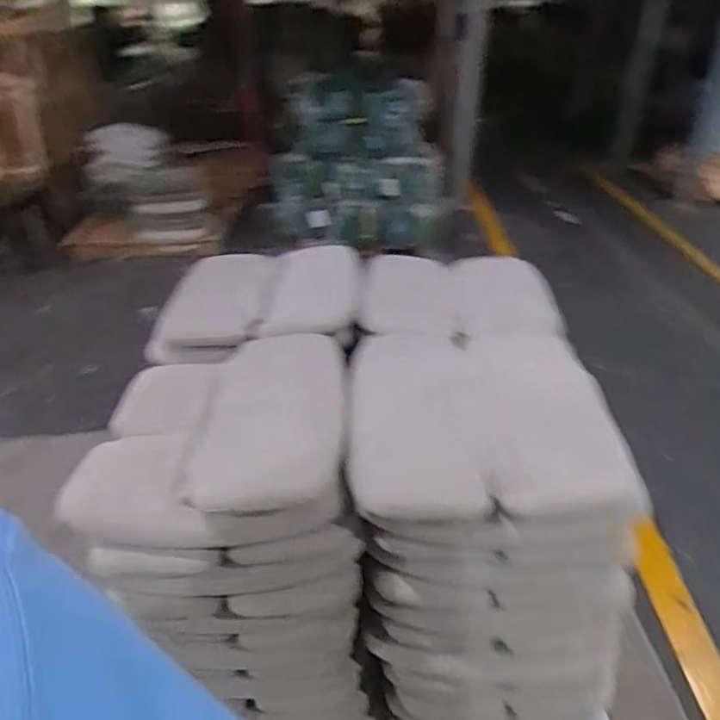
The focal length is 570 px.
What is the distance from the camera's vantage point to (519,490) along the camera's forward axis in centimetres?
79.5

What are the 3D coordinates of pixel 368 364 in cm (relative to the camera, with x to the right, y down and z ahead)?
(1.5, 0.9, 102.7)

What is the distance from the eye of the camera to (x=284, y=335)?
112.6cm

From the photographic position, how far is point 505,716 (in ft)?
3.495

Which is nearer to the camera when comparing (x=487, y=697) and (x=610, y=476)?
(x=610, y=476)

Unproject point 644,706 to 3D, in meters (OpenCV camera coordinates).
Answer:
(0.625, 0.761, 1.246)

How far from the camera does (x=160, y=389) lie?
1118 mm

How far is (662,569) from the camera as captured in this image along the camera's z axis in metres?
1.679

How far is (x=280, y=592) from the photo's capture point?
0.893m

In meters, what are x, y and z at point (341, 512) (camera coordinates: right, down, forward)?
(-0.028, 0.227, 0.849)

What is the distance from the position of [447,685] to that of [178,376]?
76.5 cm

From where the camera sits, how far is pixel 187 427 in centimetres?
100.9

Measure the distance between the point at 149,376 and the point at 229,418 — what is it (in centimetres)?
26.3

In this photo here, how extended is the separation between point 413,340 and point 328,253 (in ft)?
1.474

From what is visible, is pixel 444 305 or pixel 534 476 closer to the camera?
pixel 534 476

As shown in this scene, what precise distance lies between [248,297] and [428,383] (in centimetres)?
63.2

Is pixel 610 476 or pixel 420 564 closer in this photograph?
pixel 610 476

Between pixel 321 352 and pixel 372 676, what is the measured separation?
2.049 ft

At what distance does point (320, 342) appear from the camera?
110.4 centimetres

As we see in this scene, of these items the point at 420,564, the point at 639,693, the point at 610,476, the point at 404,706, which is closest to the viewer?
the point at 610,476

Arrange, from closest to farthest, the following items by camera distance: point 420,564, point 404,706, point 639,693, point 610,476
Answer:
point 610,476 → point 420,564 → point 404,706 → point 639,693

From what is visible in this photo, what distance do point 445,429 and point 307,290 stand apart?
0.646m

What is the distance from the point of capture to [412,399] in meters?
0.923
